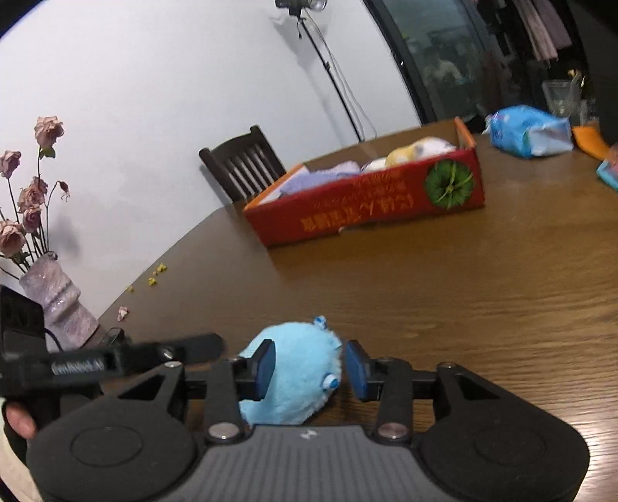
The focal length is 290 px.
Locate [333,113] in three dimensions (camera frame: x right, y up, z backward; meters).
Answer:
(0.166, 1.145, -1.741)

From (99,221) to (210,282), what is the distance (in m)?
0.541

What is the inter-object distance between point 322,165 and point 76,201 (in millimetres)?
697

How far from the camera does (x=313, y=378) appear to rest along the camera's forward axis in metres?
0.143

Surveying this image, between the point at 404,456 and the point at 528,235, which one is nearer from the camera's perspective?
the point at 404,456

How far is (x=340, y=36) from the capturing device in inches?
51.95

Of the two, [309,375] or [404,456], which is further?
[309,375]

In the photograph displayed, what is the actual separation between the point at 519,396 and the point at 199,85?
4.407ft

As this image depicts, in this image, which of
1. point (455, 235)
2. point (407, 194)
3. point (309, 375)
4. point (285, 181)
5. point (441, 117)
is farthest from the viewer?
point (441, 117)

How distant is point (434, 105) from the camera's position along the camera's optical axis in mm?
1542

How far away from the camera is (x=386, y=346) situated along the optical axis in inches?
7.55

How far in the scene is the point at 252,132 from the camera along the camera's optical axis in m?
1.162

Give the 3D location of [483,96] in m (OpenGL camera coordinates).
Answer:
(1.164, 1.223, -1.365)

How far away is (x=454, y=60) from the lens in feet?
4.176

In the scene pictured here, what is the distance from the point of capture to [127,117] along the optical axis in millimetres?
708

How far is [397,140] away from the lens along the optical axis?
45.7 cm

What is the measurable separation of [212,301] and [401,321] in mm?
269

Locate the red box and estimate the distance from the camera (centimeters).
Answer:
(363, 201), 32.5 centimeters
